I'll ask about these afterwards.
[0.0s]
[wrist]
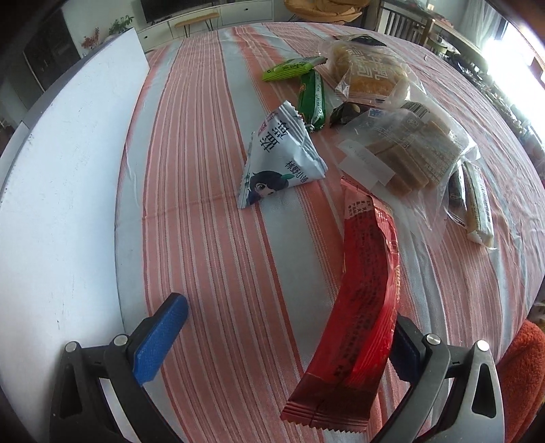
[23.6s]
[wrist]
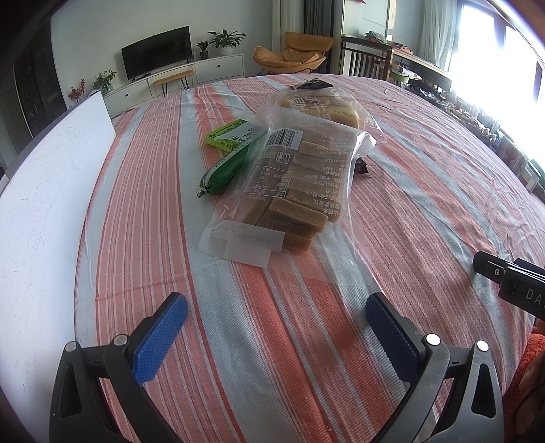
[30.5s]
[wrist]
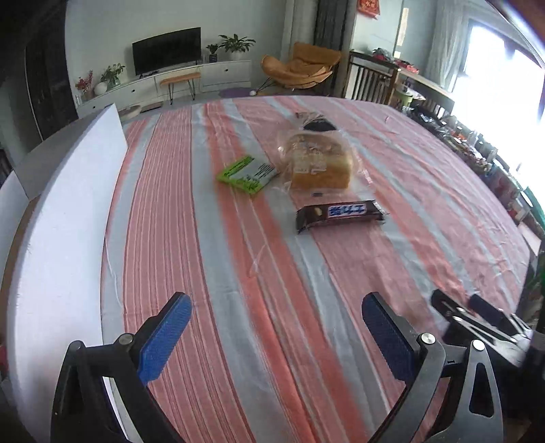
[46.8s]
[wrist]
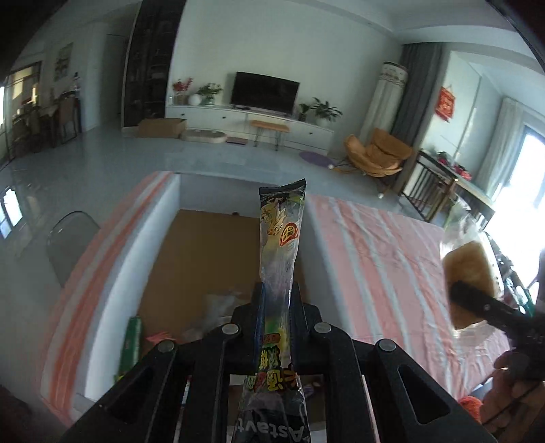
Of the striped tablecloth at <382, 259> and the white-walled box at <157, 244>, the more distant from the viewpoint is the striped tablecloth.
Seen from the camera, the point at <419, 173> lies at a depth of 205.1 cm.
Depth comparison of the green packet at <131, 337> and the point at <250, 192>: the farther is the point at <250, 192>.
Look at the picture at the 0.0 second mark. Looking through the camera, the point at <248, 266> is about 11.7 cm away.
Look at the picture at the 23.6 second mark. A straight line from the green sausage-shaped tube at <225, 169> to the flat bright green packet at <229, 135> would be 7.3 cm long.
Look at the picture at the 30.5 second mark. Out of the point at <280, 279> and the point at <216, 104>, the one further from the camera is the point at <216, 104>.
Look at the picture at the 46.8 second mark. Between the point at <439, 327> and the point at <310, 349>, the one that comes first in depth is the point at <310, 349>.
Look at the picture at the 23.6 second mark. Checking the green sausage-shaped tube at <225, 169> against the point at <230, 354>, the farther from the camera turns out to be the green sausage-shaped tube at <225, 169>.
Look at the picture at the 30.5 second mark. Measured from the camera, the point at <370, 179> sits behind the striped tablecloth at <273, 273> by 9.8 cm.
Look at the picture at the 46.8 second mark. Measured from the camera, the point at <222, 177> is 45.6 cm away.
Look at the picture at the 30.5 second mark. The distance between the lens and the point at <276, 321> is 15.2 cm.
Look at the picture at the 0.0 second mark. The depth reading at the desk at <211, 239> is 12.3 cm.
